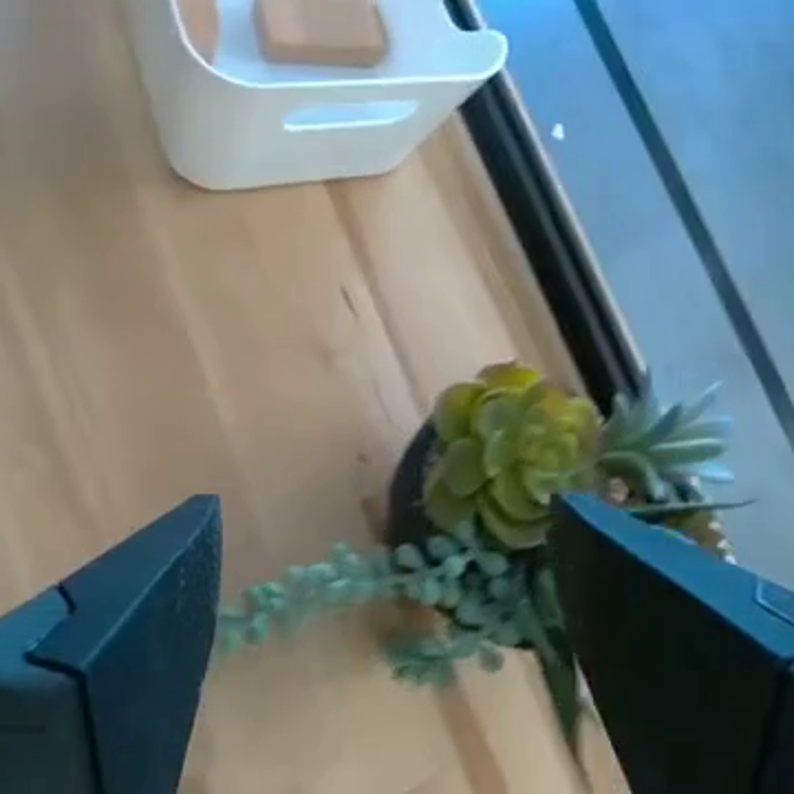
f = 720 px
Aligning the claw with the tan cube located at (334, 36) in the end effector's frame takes seven millimetres to the left and ninety-nine millimetres up.
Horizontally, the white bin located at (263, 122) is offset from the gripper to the left.
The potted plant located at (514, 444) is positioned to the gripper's right.
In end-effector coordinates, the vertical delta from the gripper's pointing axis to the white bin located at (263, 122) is fifty-eight millimetres up.
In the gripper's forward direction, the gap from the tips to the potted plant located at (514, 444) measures one hundred thirty-six millimetres.
